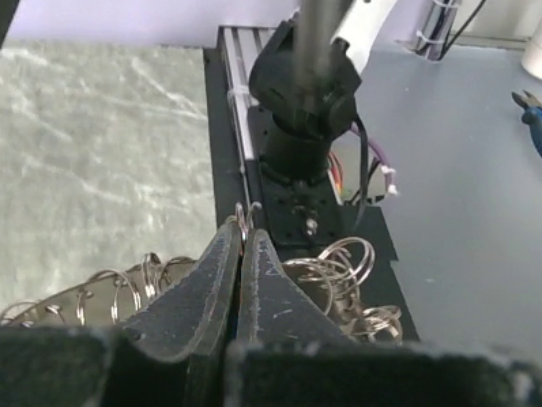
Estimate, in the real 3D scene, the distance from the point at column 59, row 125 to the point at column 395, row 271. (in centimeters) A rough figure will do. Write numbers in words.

thirty-six centimetres

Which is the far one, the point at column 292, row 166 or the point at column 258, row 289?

the point at column 292, row 166

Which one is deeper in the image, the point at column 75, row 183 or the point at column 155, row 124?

the point at column 155, row 124

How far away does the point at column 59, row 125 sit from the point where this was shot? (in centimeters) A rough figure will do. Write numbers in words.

fifty-four centimetres

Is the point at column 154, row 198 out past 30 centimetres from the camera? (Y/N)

Y

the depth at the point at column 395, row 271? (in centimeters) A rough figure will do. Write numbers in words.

forty-seven centimetres

